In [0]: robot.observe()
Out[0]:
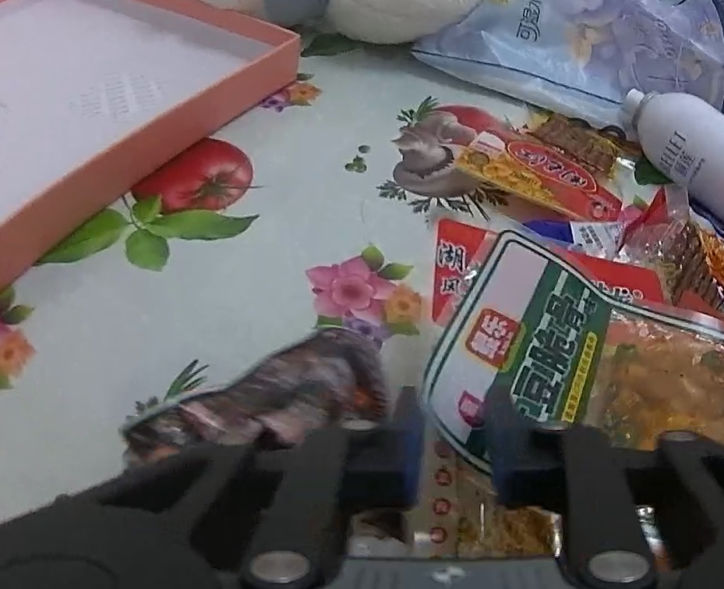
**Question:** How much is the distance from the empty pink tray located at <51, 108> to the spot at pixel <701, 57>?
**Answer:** 44.8 cm.

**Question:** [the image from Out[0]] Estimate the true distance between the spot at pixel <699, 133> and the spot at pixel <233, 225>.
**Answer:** 28.6 cm.

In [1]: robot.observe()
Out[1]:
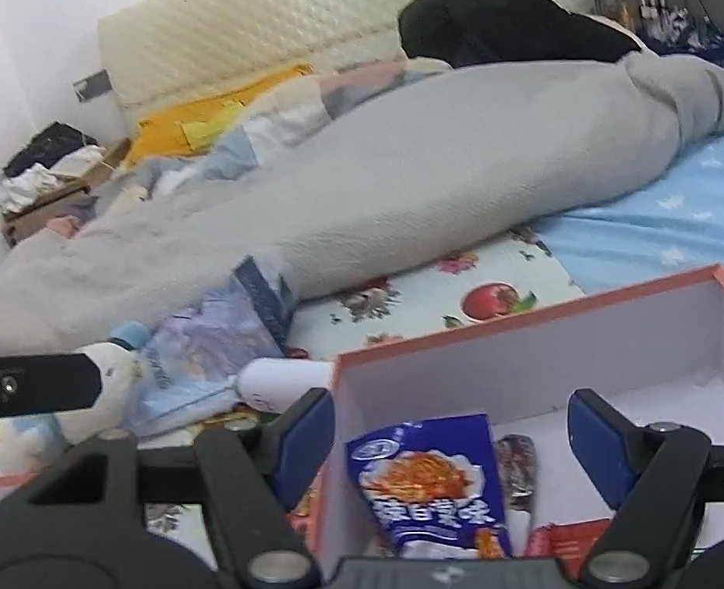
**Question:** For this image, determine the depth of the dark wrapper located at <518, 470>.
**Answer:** 43.7 cm.

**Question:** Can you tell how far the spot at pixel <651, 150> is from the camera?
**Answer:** 77.7 cm.

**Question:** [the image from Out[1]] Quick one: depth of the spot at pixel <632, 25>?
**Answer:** 179.2 cm.

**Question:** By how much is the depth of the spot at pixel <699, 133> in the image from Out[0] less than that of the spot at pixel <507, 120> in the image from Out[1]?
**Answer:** 55.1 cm.

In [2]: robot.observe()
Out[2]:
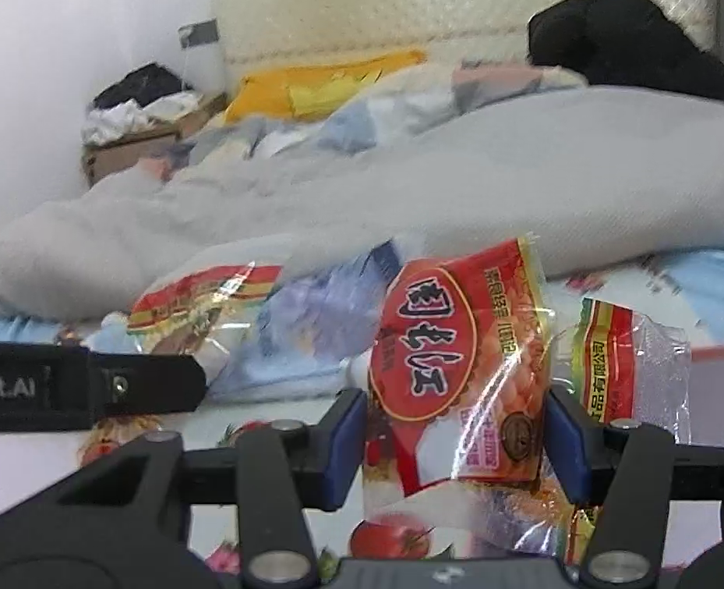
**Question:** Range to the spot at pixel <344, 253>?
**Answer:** 73.2 cm.

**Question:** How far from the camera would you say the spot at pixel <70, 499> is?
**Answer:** 7.3 cm.

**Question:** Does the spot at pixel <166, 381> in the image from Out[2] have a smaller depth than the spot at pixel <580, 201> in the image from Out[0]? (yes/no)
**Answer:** Yes.

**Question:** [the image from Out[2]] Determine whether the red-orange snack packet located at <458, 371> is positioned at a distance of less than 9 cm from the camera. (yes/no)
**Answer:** No.

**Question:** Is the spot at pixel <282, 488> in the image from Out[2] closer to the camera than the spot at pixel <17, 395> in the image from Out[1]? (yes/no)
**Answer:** Yes.

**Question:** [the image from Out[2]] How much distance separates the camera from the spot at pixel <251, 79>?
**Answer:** 191.4 cm.

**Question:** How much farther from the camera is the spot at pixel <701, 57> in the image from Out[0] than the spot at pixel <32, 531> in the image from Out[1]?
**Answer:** 26.9 cm.

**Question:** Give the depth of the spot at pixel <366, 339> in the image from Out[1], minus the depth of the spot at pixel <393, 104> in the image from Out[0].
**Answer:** 31.1 cm.

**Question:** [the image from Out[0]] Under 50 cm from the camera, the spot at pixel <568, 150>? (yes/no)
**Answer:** Yes.

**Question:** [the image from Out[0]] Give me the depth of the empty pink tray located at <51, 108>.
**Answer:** 33.3 cm.

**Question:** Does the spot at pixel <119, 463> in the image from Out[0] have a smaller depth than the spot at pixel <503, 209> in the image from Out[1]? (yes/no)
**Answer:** Yes.

